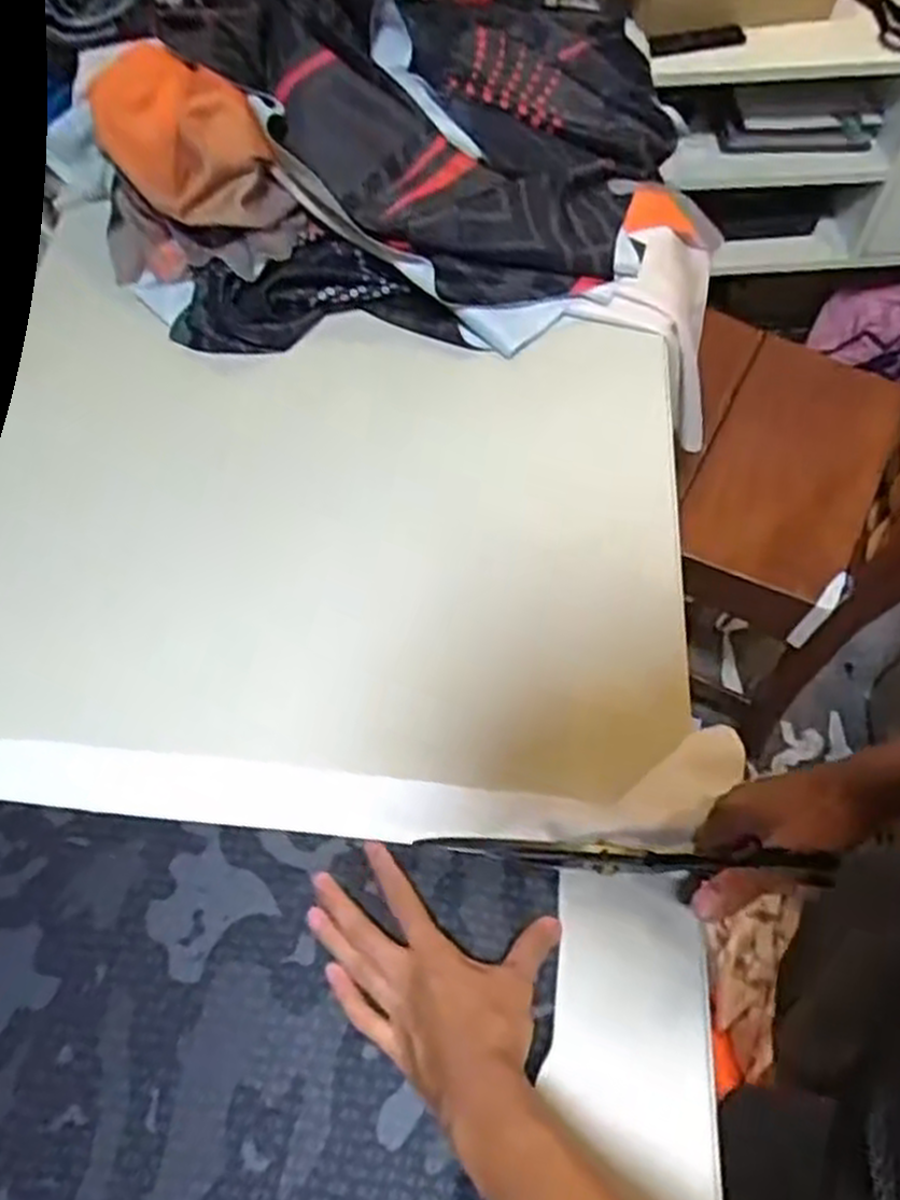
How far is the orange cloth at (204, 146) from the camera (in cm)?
75.0
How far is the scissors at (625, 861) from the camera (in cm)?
52.1
